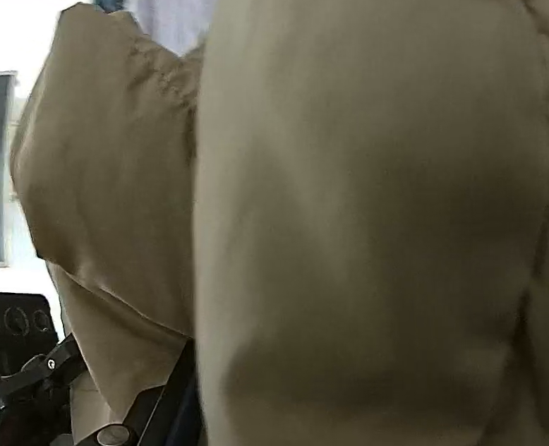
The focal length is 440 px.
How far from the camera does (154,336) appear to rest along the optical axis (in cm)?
10.7

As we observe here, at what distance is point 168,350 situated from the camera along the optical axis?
0.107 metres

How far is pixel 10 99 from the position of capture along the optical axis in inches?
51.72

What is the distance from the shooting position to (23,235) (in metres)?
1.297

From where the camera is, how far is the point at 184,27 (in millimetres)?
414

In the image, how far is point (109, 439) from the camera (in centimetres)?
7.7

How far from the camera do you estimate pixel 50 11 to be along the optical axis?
1493 millimetres

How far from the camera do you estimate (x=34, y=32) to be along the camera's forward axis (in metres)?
1.450

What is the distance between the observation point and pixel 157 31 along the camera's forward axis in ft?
1.760
